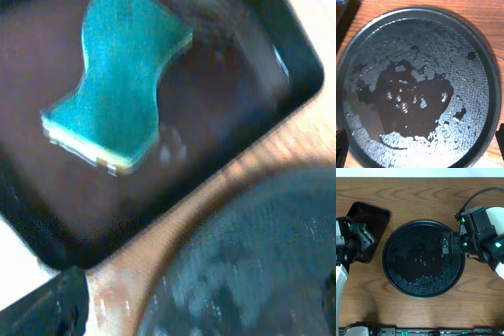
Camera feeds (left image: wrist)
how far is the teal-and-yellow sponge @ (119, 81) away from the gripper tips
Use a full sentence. The separation between the fingertips and the teal-and-yellow sponge @ (119, 81) measures 16.8 cm.
